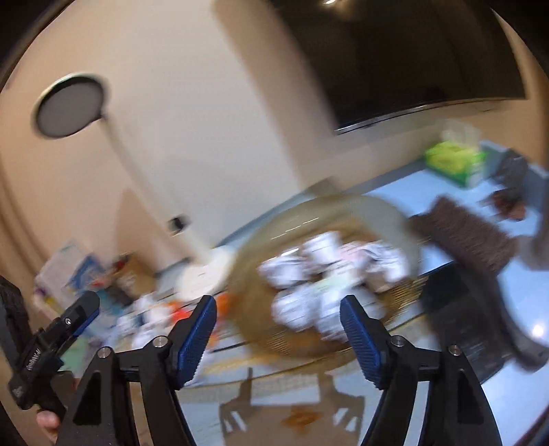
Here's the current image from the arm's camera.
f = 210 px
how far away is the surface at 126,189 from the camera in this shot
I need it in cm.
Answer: about 41.6 centimeters
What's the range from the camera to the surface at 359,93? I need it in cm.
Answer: about 27.1 centimeters
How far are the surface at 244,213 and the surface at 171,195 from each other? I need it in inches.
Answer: about 7.2 inches
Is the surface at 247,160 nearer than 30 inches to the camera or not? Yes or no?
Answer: yes
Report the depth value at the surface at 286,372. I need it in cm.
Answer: about 21.9 centimeters
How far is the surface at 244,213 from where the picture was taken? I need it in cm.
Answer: about 49.4 centimeters
